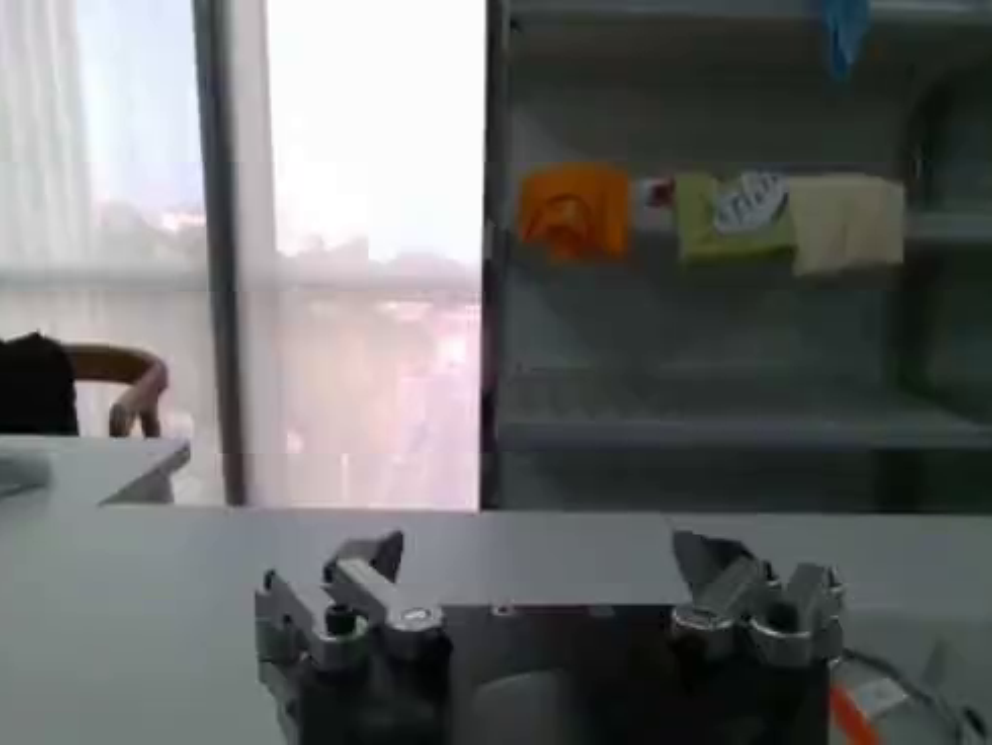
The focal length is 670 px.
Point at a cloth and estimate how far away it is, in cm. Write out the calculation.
Position in the image: (571, 217)
Edges: (519, 211), (628, 211)
Size in pixels = 628 − 519 = 109 px
Real size ≈ 17.8 cm
Distance = focal length × real size ÷ size in pixels = 670 × 17.8 ÷ 109 = 109.4 cm
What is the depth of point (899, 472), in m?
1.515
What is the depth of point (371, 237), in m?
1.677
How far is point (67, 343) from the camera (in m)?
1.658
